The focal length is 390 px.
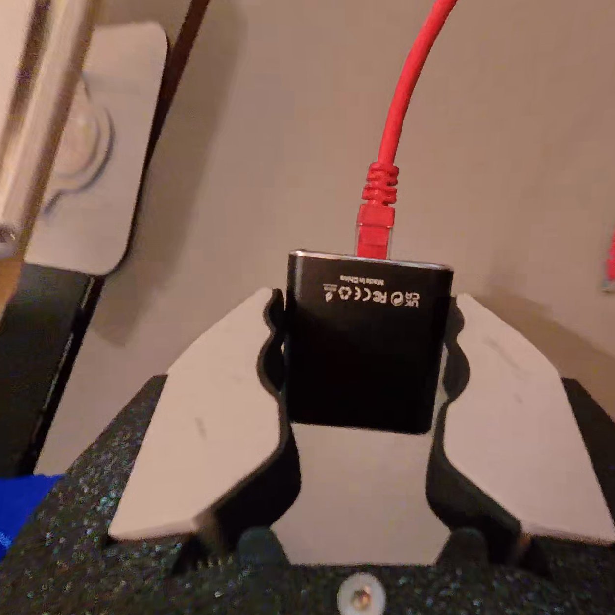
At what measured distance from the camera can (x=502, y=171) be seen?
0.235 m

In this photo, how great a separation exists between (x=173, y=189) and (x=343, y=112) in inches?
6.24

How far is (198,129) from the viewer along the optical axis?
1.168ft

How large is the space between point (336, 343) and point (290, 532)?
20.4cm

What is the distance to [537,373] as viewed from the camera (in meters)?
0.083

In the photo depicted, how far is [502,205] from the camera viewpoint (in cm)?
23.2

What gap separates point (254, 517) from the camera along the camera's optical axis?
69mm

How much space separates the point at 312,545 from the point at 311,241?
8.30 inches

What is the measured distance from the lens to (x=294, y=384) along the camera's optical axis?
5.16 inches

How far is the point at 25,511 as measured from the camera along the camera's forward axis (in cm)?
26.5

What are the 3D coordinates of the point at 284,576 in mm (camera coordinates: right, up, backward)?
(-3, -35, -50)

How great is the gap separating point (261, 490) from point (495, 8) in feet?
1.040

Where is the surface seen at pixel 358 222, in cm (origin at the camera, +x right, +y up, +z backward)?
(1.7, 2.7, -12.6)

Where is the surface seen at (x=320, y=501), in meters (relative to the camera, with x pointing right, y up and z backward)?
(0.011, -0.132, -0.262)

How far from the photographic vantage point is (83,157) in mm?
398

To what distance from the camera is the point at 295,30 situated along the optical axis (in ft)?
1.056

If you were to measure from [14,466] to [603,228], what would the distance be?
1.700 feet
